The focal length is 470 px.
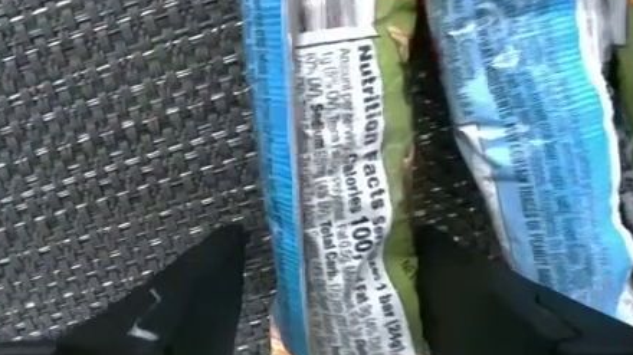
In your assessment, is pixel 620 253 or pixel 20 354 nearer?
pixel 20 354

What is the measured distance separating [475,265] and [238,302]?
0.155ft

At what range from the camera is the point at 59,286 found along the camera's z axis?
112mm

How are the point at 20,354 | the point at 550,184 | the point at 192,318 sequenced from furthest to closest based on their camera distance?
the point at 550,184 > the point at 192,318 > the point at 20,354

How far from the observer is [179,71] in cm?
9.7

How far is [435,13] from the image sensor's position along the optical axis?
0.08 meters

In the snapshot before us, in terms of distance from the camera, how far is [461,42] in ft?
0.27

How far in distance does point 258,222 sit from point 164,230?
0.074ft

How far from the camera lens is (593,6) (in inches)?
3.23

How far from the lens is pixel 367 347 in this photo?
0.306ft

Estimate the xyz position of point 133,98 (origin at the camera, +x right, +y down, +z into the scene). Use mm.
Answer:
(-40, -17, 98)

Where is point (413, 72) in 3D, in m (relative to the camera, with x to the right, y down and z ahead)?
(0.020, -0.022, 0.100)

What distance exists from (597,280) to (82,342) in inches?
3.52

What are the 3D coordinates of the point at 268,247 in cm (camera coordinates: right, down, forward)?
(-1.2, 1.7, 11.3)

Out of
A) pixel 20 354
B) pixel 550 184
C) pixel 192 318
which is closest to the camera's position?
pixel 20 354

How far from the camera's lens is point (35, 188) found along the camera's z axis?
10.3 centimetres

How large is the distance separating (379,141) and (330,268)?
2.6 cm

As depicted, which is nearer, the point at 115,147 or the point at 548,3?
the point at 548,3

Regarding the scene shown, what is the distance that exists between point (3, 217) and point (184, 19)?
0.06 metres

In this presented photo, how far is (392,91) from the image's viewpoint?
0.08 metres

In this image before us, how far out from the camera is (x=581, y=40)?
83 mm

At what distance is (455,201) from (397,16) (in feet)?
0.16

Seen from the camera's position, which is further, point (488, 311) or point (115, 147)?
point (115, 147)
